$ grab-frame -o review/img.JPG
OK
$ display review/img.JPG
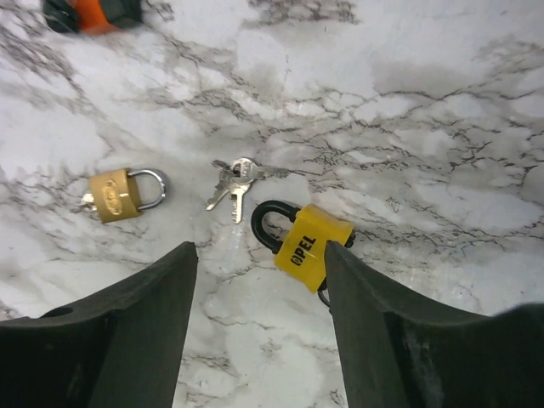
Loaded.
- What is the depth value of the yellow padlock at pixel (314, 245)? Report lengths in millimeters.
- I'd say 203 mm.
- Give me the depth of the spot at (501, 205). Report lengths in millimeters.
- It's about 205 mm away.
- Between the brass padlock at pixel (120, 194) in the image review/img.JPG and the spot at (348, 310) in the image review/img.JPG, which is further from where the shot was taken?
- The brass padlock at pixel (120, 194) in the image review/img.JPG is the more distant one.
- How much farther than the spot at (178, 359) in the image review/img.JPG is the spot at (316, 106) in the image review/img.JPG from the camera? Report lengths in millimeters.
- Something like 100 mm.
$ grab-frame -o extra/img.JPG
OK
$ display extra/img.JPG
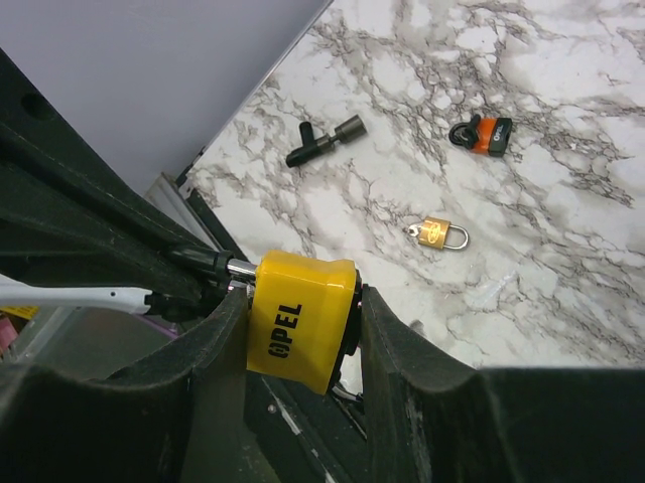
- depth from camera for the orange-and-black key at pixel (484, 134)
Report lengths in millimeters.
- Looks like 474 mm.
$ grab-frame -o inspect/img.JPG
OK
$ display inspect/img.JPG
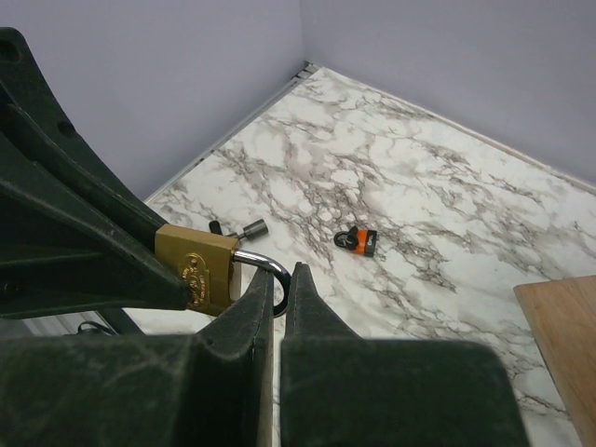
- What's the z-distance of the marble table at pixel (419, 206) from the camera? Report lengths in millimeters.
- Maybe 676 mm.
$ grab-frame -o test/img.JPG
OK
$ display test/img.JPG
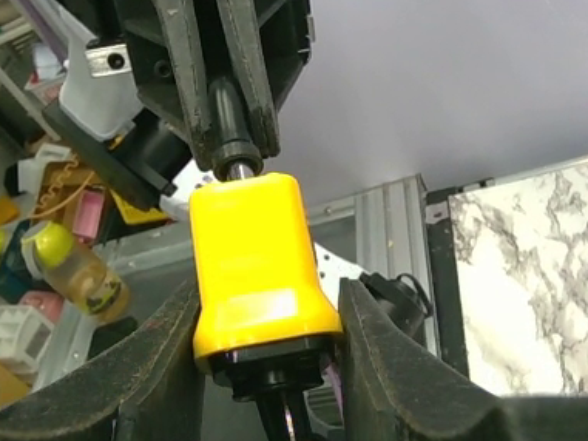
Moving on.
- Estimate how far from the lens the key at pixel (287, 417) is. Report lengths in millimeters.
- The depth is 116 mm.
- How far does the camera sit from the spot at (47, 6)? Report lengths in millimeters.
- Depth: 643 mm.
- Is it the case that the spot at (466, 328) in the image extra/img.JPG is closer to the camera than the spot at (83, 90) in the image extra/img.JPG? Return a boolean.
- True
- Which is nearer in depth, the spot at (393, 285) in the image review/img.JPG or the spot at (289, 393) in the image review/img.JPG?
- The spot at (393, 285) in the image review/img.JPG, I think.
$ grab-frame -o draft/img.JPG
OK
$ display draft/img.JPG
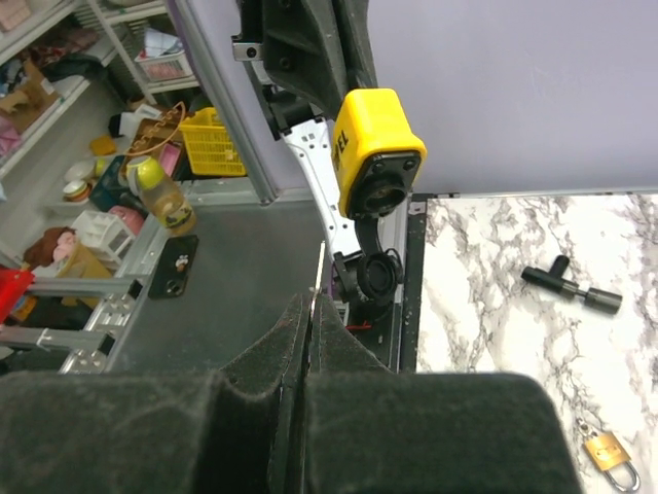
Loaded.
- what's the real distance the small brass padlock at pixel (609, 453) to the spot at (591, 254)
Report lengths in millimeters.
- My estimate is 294 mm.
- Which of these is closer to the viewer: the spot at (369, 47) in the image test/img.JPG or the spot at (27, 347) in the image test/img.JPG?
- The spot at (369, 47) in the image test/img.JPG, I think.
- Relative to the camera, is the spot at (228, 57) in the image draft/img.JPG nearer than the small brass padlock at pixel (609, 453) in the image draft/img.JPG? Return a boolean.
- False
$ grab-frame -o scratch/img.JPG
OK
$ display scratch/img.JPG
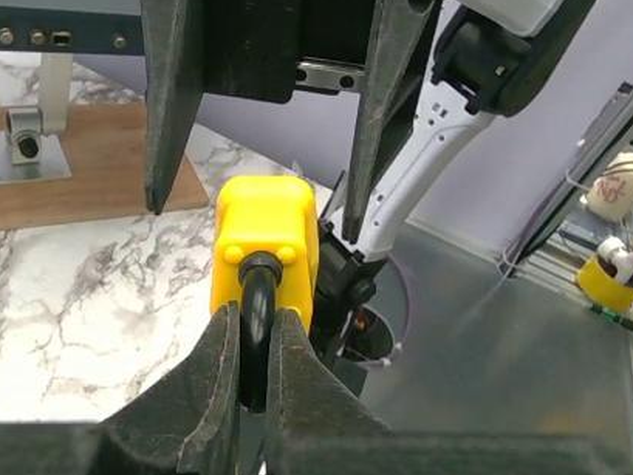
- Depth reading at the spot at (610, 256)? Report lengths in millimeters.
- It's 979 mm away.
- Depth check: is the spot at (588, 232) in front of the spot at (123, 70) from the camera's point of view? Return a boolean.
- False
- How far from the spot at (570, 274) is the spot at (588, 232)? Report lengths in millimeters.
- Somewhere around 148 mm.
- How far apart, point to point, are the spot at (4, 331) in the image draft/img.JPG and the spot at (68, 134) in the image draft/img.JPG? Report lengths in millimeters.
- It's about 1986 mm.
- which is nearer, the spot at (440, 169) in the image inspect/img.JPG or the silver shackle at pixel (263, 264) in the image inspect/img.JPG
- The silver shackle at pixel (263, 264) in the image inspect/img.JPG is in front.
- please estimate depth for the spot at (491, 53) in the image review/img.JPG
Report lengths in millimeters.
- About 192 mm.
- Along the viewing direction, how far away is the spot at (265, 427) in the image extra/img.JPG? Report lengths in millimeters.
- It's roughly 536 mm from the lens.
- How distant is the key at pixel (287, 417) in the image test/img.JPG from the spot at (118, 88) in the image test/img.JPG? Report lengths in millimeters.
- They're about 387 mm apart.
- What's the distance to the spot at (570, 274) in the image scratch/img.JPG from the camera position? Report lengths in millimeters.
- That's 1015 mm.
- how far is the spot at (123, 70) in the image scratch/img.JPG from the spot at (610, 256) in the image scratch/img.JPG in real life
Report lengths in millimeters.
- Close to 831 mm.
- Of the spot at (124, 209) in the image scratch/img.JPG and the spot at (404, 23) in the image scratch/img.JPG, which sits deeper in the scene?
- It would be the spot at (124, 209) in the image scratch/img.JPG.
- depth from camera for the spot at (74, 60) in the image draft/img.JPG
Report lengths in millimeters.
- 2129 mm, roughly.
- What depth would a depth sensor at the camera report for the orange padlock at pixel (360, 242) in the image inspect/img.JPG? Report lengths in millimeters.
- Its depth is about 616 mm.
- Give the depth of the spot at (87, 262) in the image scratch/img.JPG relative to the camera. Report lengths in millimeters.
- It's about 704 mm away.
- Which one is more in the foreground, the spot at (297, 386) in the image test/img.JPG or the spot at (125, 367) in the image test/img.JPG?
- Going with the spot at (125, 367) in the image test/img.JPG.
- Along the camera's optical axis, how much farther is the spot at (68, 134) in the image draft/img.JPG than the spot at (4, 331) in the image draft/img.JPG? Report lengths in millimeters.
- Roughly 1561 mm.
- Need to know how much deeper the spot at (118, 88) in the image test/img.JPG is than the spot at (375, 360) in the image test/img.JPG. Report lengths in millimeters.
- 362 mm farther.
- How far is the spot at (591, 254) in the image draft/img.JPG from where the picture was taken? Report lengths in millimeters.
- That's 619 mm.
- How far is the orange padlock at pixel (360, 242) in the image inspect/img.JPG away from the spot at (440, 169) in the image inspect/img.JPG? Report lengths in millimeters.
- Around 244 mm, point to point.
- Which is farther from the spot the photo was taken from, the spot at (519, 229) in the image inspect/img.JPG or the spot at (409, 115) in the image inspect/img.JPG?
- The spot at (409, 115) in the image inspect/img.JPG is deeper.
